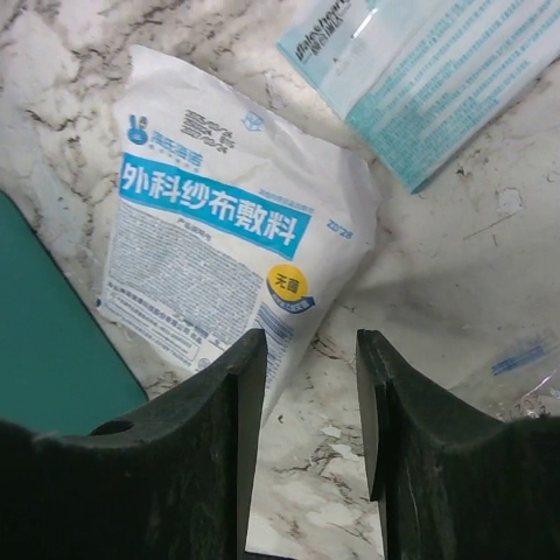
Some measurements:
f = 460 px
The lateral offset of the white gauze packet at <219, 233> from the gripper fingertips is 3.0 cm left.
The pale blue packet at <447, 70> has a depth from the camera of 11.8 cm.
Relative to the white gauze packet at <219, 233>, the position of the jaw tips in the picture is lower.
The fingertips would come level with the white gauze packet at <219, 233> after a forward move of 3.0 cm.
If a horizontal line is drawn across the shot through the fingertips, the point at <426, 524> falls below it.
